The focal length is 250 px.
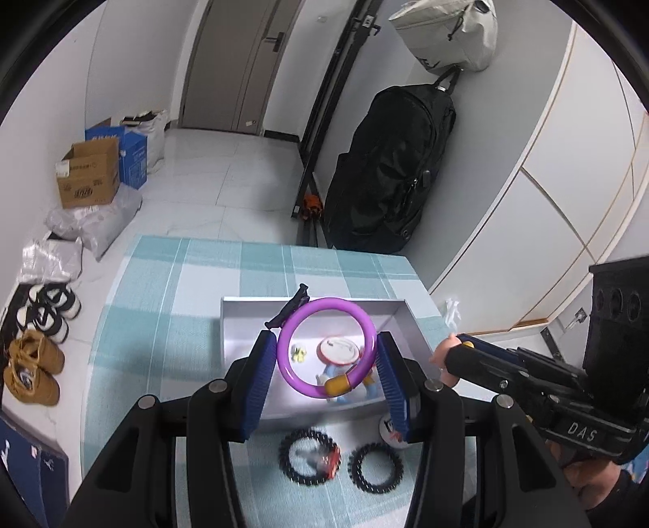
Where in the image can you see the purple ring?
(365, 325)

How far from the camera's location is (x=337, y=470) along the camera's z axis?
0.163m

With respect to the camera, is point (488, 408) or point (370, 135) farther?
point (370, 135)

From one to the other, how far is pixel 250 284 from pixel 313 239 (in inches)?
32.55

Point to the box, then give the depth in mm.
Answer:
[414, 325], 238 mm

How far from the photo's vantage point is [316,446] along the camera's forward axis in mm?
178

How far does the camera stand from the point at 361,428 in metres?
0.201

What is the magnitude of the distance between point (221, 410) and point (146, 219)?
114.3 cm

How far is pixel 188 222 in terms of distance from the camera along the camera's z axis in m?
0.961

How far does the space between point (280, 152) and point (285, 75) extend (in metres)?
0.806

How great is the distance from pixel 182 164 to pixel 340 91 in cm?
111.6

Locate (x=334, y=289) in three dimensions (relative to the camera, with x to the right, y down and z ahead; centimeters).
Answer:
(1.4, 1.7, 32.7)

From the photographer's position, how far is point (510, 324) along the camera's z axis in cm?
89.8

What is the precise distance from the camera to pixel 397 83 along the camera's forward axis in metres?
0.641

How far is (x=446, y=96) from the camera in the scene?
39.6cm

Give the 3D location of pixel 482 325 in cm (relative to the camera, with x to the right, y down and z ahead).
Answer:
(59.3, 18.2, 78.9)

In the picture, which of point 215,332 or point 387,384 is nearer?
point 387,384

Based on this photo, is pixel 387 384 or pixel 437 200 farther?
pixel 437 200

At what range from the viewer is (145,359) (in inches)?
7.00
